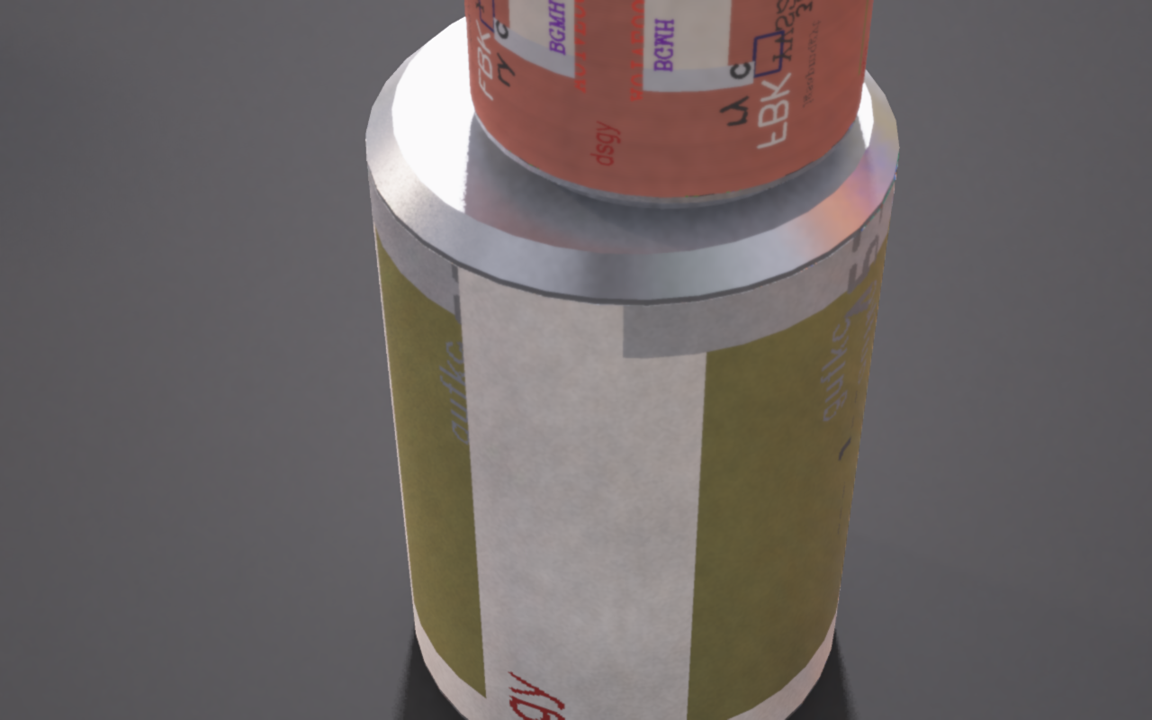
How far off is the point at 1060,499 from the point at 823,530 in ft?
0.29

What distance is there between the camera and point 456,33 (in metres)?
0.27

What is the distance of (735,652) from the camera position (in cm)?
28.3

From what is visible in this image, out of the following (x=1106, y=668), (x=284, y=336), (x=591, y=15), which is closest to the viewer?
(x=591, y=15)

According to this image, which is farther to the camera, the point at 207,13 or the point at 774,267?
the point at 207,13

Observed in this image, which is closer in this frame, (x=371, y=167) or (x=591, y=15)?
(x=591, y=15)

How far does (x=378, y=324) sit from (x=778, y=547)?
0.14m

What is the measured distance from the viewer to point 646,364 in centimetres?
23.7

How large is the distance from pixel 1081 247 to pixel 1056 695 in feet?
0.41

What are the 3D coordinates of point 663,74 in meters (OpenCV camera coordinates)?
(0.010, -0.034, 0.218)

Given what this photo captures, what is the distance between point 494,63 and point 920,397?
16.6 cm

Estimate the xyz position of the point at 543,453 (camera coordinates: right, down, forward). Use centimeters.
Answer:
(-0.4, 1.3, 25.1)

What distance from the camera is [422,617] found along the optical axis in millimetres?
306

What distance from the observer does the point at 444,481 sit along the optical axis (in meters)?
0.27

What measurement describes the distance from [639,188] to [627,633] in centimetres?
7.6

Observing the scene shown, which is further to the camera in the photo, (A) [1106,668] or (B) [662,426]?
(A) [1106,668]

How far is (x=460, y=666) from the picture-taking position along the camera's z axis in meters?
0.30

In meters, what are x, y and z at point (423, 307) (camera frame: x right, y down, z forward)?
(-0.021, -0.007, 0.248)

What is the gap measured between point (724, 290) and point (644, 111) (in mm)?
25

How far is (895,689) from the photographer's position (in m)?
0.32

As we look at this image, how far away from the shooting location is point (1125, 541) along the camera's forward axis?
34.1 cm

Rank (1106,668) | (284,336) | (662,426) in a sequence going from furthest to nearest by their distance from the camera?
(284,336) > (1106,668) > (662,426)

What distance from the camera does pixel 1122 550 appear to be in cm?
33.9
